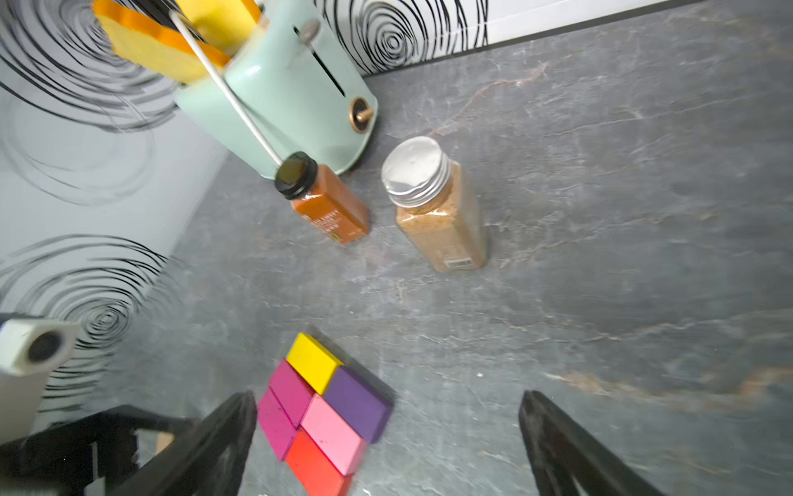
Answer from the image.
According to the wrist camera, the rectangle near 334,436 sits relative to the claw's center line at 15cm down.
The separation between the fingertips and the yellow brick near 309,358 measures 21cm.
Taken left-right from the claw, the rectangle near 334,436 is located 5cm to the left.
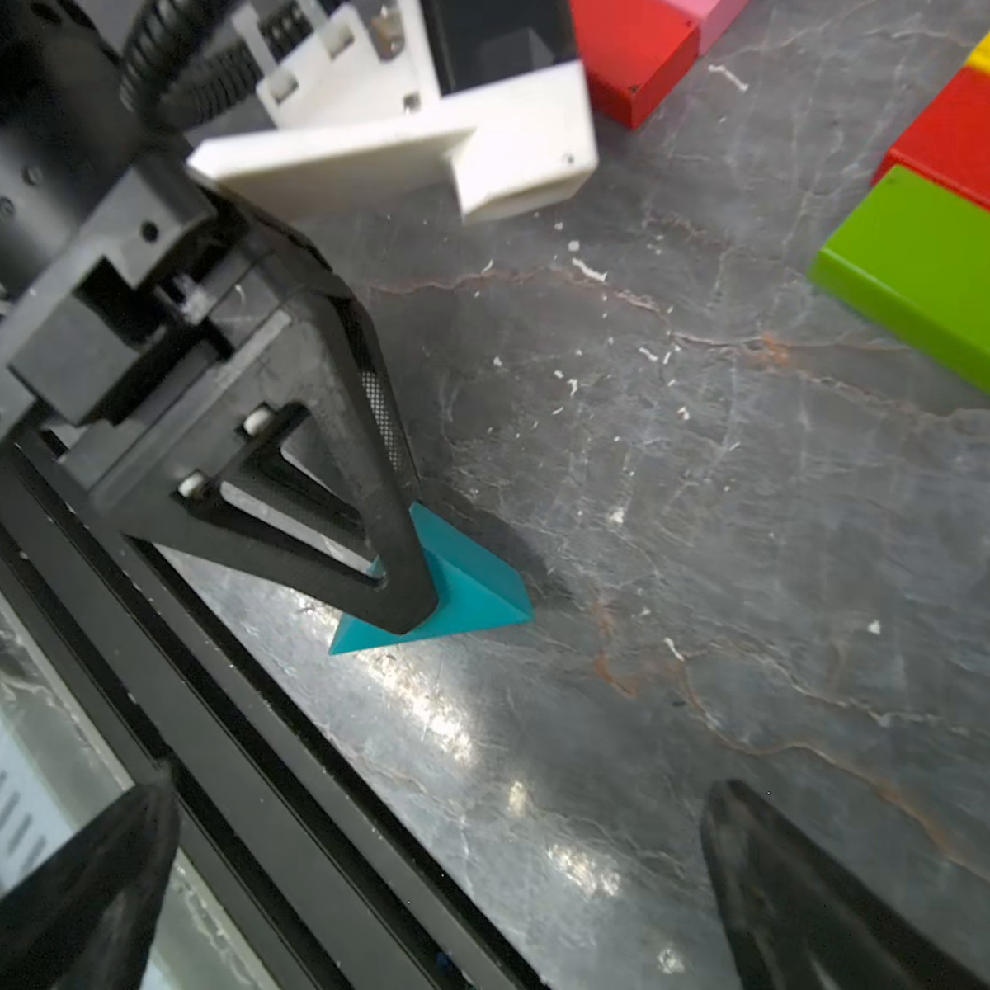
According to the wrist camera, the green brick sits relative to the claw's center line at 7cm up.
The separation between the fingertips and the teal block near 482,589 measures 6cm.
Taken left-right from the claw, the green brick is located 13cm to the right.
